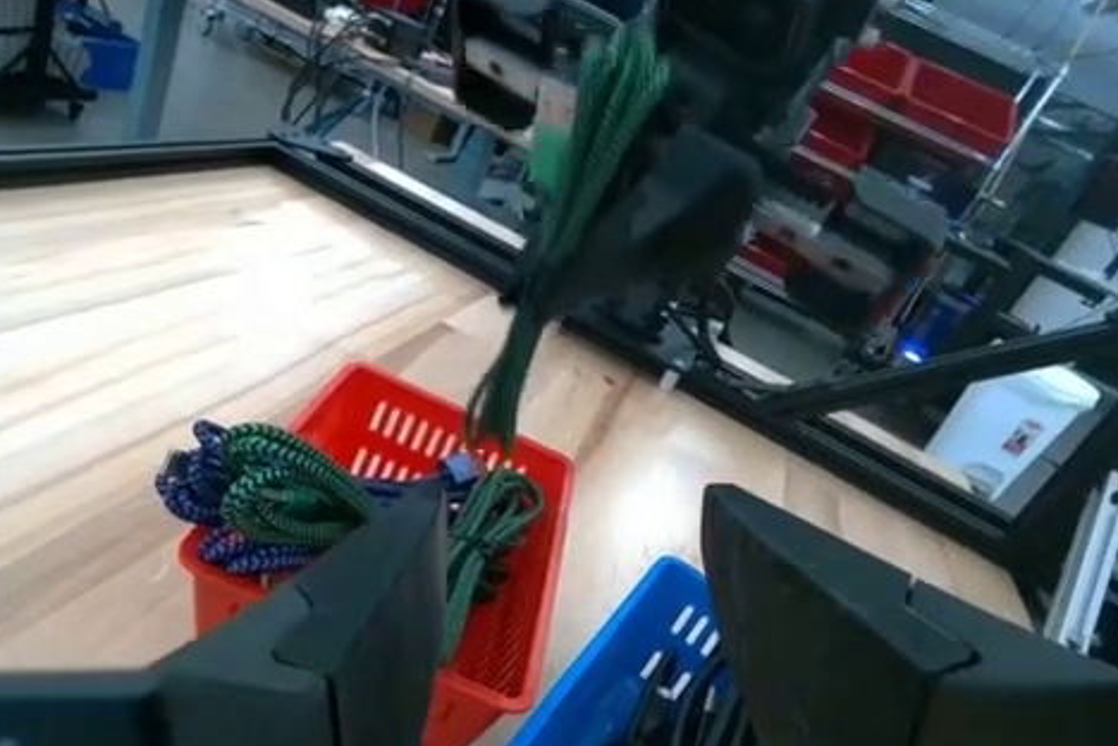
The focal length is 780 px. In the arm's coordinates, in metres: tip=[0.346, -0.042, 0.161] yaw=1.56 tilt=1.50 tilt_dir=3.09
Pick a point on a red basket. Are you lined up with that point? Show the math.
Red basket: pixel (378, 426)
Going straight down, the gripper lands: below the picture
Gap right in the picture ≈ -0.020 m
Gap up in the picture ≈ 0.217 m
Picture right, in the arm's axes = (cos(yaw), sin(yaw)) = (cos(1.56), sin(1.56)) = (0.011, 1.000)
Picture up, in the arm's axes = (-sin(yaw), cos(yaw)) = (-1.000, 0.011)
Move = gap right × picture right + gap up × picture up = -0.020 × (0.011, 1.000) + 0.217 × (-1.000, 0.011) = (-0.217, -0.018) m
New position = tip + move = (0.346, -0.042) + (-0.217, -0.018) = (0.129, -0.060) m
Distance to move = √((-0.217)² + (-0.018)²) = 0.218 m
Lined up (within 0.02 m)? 0.218 ≥ 0.02, so no
